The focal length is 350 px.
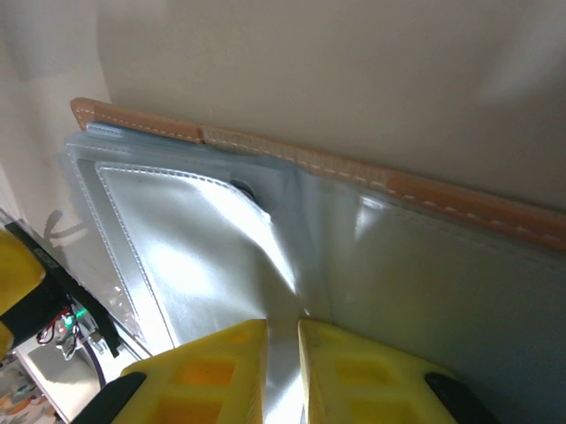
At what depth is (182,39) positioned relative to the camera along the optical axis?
0.073m

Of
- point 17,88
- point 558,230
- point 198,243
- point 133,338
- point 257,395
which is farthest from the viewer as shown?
point 133,338

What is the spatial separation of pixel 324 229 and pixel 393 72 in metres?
0.030

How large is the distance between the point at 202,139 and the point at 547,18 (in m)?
0.062

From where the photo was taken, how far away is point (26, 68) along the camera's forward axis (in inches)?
5.52

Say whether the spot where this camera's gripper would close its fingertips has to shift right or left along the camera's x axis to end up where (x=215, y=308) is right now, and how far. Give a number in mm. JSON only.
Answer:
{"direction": "left", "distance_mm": 22}

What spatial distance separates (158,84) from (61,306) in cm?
32.2

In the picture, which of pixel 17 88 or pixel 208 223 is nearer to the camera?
pixel 208 223

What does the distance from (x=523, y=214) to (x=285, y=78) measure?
4.2cm

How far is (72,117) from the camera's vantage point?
0.435ft

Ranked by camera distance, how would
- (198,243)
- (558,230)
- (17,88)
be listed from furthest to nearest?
(17,88)
(198,243)
(558,230)

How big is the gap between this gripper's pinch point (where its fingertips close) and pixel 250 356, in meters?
0.026

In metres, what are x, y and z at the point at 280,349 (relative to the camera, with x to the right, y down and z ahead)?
(0.000, 0.038, 0.095)

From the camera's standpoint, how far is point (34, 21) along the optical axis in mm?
116

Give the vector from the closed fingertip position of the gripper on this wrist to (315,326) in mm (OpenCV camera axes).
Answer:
(7, -7, -12)

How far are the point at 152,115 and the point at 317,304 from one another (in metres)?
0.061

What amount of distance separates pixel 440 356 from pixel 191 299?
7.9 cm

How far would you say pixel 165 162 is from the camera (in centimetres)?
7.9

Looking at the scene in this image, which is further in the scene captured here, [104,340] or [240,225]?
[104,340]

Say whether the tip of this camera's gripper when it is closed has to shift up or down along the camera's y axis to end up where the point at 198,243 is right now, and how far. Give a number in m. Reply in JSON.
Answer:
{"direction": "up", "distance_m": 0.025}

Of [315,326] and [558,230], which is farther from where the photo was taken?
[315,326]

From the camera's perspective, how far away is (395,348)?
0.237 ft

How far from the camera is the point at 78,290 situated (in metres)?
0.299

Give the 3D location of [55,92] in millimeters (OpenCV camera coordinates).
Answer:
(-87, -46, 132)

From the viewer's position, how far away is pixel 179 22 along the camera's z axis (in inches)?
2.81

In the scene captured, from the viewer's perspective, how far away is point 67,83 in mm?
122

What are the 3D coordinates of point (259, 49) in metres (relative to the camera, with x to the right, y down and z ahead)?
(-0.004, -0.029, 0.062)
